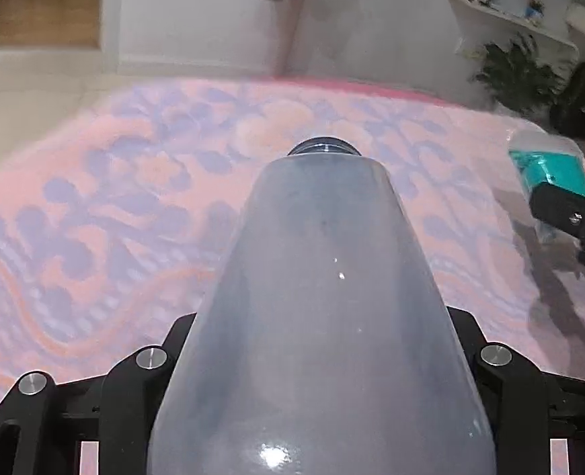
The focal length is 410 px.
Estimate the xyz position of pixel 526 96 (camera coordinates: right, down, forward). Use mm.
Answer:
(1151, -665, 1708)

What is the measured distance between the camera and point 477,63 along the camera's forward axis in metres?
1.835

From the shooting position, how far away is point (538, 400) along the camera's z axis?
2.51 inches

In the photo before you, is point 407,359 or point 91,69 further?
point 91,69

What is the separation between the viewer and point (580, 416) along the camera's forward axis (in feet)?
0.206

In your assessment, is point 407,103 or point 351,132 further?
point 407,103

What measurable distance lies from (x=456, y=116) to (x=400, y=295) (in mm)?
264

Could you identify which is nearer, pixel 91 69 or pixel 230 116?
pixel 230 116

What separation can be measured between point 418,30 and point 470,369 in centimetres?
193.1

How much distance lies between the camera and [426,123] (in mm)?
285

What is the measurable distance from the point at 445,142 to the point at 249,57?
5.043 feet

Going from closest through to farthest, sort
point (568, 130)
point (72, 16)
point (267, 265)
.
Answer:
1. point (267, 265)
2. point (72, 16)
3. point (568, 130)

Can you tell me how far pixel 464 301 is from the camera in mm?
190

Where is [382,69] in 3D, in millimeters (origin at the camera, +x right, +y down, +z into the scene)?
(422, -784, 1794)

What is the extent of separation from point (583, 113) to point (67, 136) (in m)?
2.880

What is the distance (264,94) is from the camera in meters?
0.260

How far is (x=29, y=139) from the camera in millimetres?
1204

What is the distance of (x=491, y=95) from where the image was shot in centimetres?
196.8

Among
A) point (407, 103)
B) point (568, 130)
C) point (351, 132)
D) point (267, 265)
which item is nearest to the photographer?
point (267, 265)

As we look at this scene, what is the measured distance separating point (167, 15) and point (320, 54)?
0.691m

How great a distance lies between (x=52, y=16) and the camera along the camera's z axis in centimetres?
185.1

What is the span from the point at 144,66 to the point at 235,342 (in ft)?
5.841

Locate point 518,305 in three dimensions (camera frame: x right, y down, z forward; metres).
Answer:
(0.118, 0.040, 0.195)
